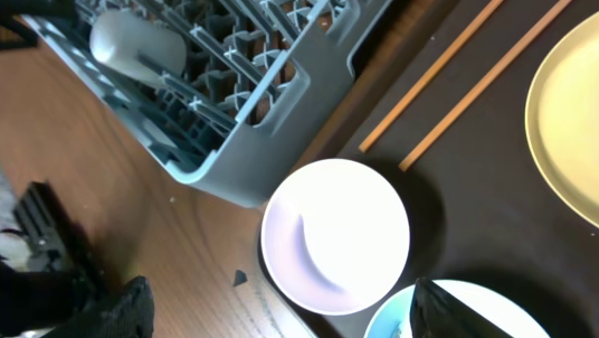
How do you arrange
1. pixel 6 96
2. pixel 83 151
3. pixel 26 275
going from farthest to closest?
1. pixel 6 96
2. pixel 83 151
3. pixel 26 275

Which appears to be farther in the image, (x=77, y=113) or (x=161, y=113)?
(x=77, y=113)

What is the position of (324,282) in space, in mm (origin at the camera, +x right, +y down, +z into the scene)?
(21, 98, 314)

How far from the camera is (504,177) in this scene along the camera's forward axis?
28.7cm

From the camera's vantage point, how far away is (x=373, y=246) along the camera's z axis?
11.88 inches

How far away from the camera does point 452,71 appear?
0.321 meters

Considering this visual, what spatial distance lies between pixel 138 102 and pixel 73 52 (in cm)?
12.1

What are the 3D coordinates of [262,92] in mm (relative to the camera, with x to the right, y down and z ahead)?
(-29, -58, 276)

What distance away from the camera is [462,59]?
0.320 meters

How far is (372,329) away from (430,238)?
0.086 metres

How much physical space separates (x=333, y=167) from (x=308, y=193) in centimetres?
3.7

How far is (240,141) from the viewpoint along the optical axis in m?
0.290

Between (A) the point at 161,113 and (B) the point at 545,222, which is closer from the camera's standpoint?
(B) the point at 545,222

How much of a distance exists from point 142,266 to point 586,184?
0.425 meters

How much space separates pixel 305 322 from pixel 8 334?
0.283 metres

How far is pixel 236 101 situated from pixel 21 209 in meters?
0.379

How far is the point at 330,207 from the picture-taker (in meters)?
0.330

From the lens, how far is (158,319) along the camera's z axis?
387mm

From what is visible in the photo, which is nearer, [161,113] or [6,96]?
[161,113]

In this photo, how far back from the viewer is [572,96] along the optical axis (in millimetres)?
279

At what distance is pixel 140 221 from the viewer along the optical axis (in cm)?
42.9

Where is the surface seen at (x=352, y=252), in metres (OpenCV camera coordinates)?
(0.045, 0.072, 0.314)

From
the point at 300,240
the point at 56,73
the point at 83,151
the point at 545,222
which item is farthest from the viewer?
the point at 56,73
